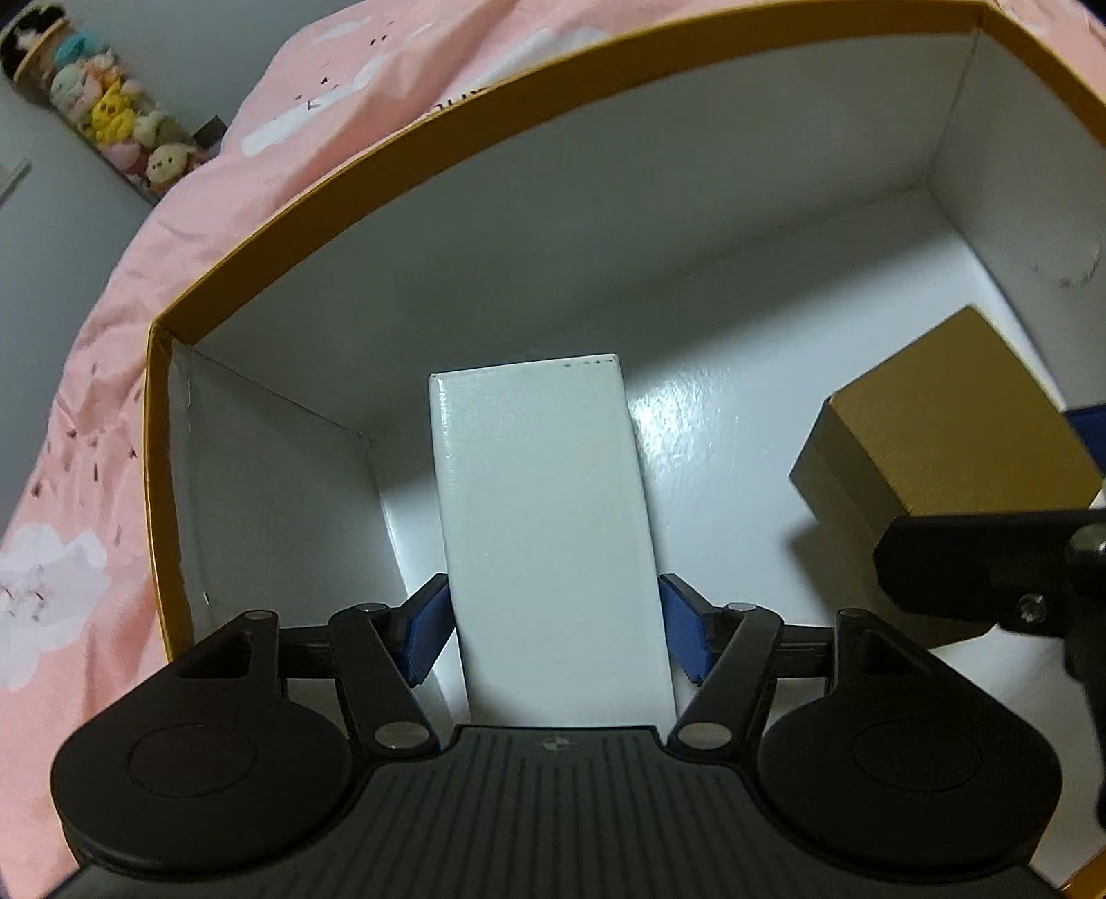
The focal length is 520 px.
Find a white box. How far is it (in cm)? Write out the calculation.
Location: (551, 566)
Endpoints: (447, 570), (651, 542)
Apparent span = sqrt((651 - 447)^2 + (570 - 542)^2) = 206 px
Actual span ≈ 5.5 cm
Distance from the camera = focal length * actual span / apparent span = 520 * 5.5 / 206 = 13.9 cm
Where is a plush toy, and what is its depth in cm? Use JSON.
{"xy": [171, 160], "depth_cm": 112.7}
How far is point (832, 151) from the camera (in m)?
0.14
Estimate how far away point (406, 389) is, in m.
0.20
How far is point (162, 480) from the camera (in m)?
0.10
